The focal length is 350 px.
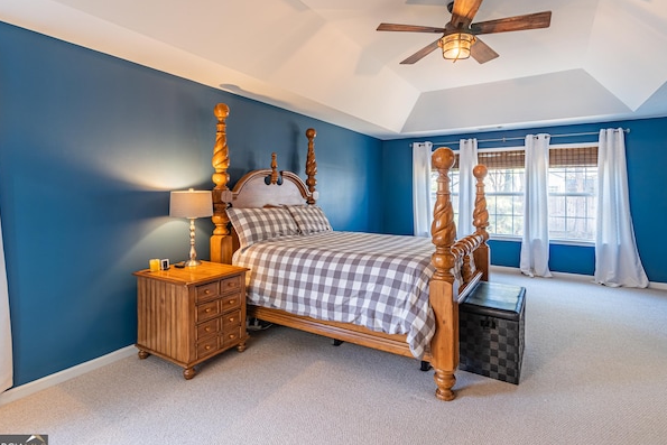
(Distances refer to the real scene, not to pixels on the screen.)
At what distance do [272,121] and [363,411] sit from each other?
127 inches

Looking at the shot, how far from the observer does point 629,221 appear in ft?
15.4

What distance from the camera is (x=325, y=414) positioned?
206 centimetres

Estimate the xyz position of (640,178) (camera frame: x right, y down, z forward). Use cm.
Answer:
(416, -60, 473)

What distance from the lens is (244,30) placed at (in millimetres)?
2733

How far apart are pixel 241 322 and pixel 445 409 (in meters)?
1.64

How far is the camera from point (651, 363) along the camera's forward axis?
2.62 meters

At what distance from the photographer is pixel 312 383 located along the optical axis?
94.8 inches

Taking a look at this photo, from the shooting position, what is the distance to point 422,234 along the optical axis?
6279 mm

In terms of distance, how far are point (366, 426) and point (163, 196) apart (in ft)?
7.83

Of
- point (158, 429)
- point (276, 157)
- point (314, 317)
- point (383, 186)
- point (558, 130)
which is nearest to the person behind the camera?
point (158, 429)

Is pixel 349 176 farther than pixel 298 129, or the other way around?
pixel 349 176

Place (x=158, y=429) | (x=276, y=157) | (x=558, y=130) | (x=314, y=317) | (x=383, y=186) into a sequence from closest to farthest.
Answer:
(x=158, y=429)
(x=314, y=317)
(x=276, y=157)
(x=558, y=130)
(x=383, y=186)

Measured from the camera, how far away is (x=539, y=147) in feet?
17.2

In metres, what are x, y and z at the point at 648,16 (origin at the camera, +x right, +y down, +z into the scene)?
(2.34, -1.53, 2.58)

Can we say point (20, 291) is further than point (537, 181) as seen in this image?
No

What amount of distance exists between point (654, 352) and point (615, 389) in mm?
906

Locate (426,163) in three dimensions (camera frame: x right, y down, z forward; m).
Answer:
(1.68, -1.07, 6.30)

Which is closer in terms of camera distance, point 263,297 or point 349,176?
point 263,297

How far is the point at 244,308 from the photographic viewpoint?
9.48 ft

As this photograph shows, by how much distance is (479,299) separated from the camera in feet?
8.71

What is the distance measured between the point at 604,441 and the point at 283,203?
10.9 feet

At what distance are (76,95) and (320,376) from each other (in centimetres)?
261
